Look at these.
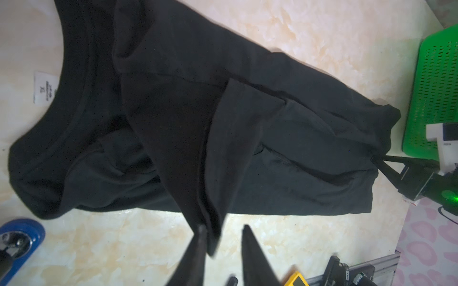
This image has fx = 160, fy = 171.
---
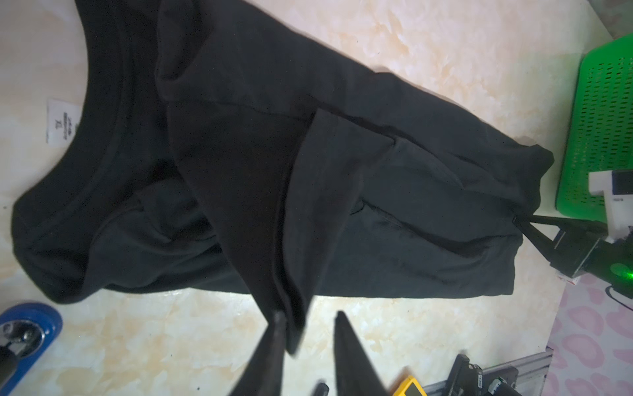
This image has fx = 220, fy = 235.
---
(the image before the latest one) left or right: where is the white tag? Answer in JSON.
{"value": "left"}
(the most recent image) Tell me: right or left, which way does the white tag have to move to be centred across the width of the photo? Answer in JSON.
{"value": "right"}
